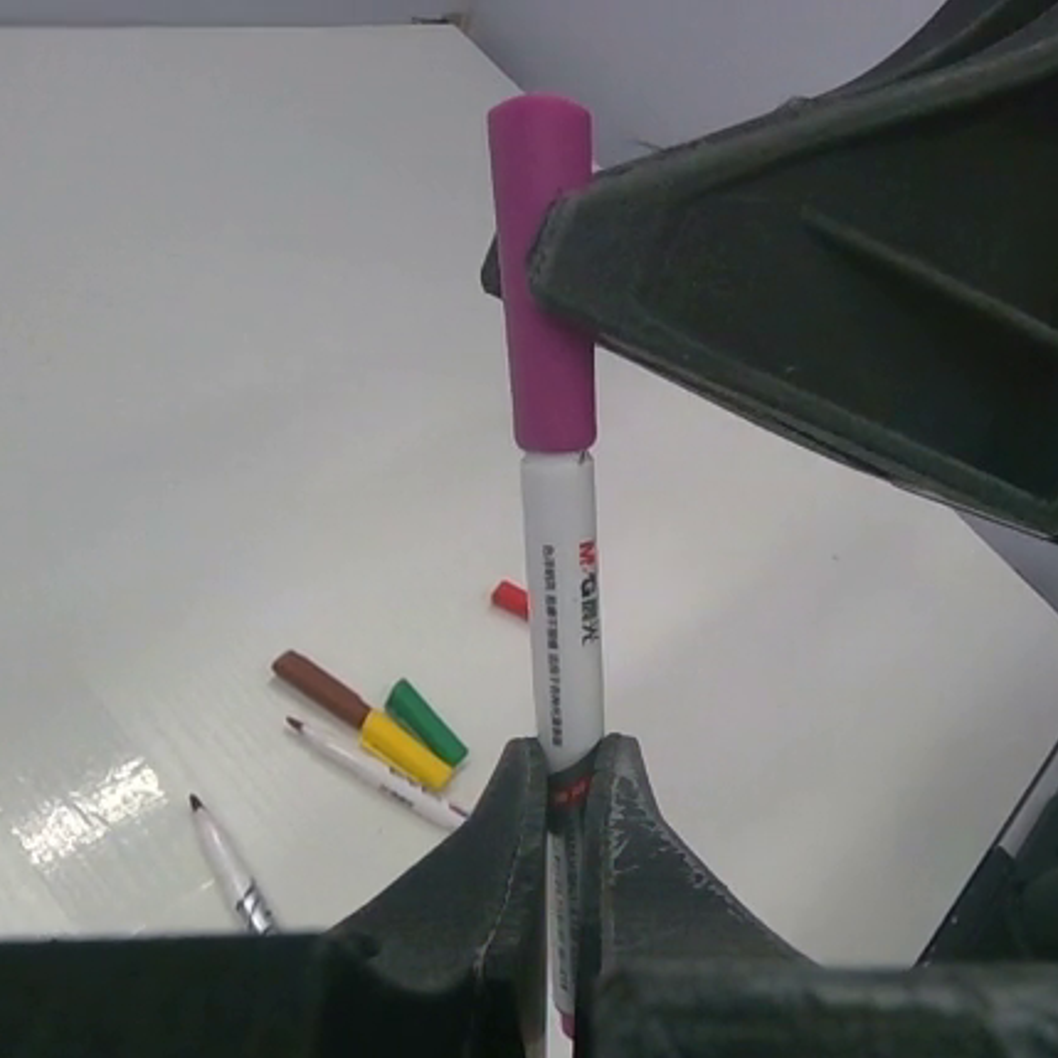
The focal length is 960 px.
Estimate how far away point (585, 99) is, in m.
0.777
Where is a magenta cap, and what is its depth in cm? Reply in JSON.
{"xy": [538, 134], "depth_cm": 11.2}
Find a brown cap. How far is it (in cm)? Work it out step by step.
Pixel: (331, 694)
Edge pixels: (280, 659), (367, 719)
Size in pixels = sqrt((367 - 280)^2 + (719 - 659)^2) = 106 px
Real size ≈ 4.2 cm
Distance = focal length * real size / size in pixels = 960 * 4.2 / 106 = 38.0 cm
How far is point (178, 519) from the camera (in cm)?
40.8
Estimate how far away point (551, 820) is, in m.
0.125
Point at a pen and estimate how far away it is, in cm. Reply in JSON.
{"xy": [228, 866], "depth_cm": 33.2}
